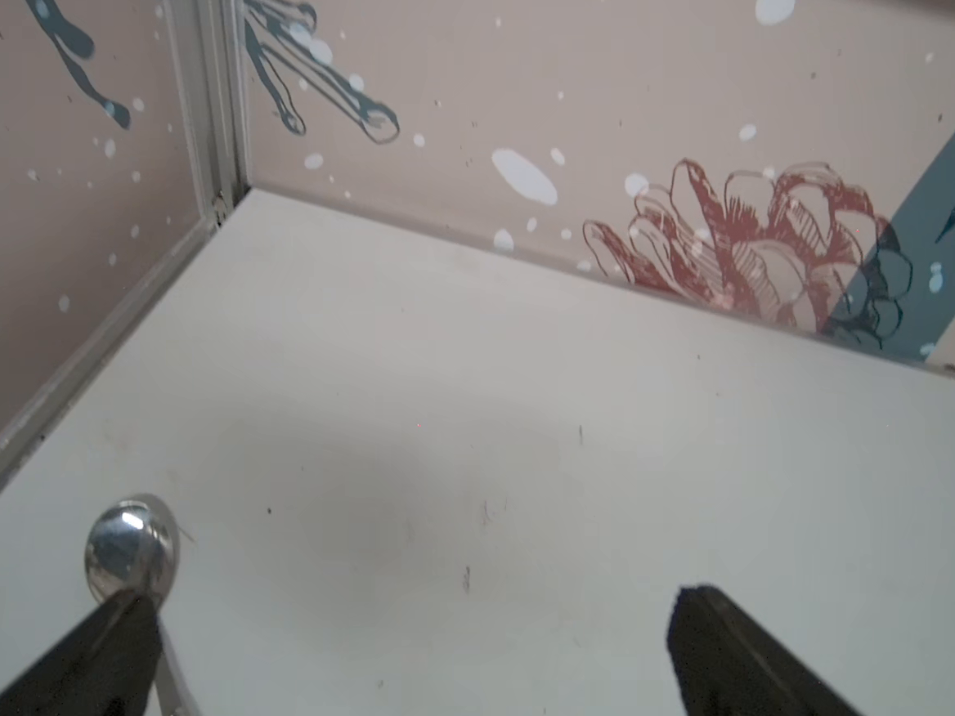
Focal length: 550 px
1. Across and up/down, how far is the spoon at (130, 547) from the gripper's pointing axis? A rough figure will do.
Go 14 cm to the left and 13 cm down.
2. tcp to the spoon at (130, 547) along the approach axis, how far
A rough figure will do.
Around 12 cm to go.
